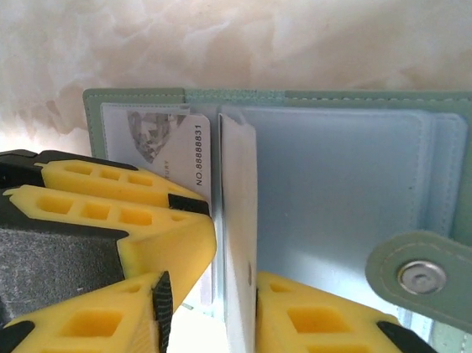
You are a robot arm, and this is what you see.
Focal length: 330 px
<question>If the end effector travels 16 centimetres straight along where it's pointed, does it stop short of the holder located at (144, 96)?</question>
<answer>nope</answer>
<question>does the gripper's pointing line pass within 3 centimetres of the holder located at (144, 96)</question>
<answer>nope</answer>
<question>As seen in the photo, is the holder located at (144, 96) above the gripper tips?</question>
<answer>yep</answer>
